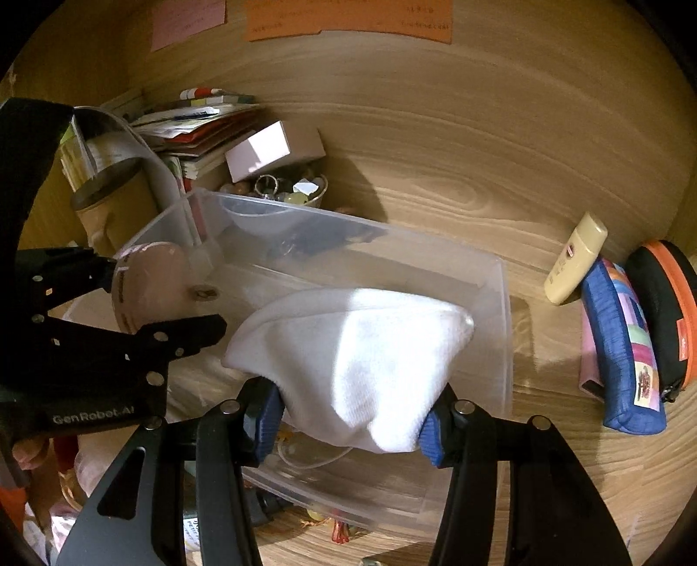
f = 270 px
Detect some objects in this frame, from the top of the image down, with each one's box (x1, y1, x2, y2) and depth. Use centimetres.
1. stack of books: [131, 93, 261, 195], 17.2 cm
2. white small box: [225, 121, 325, 182], 19.5 cm
3. clear plastic bin: [70, 192, 512, 540], 24.2 cm

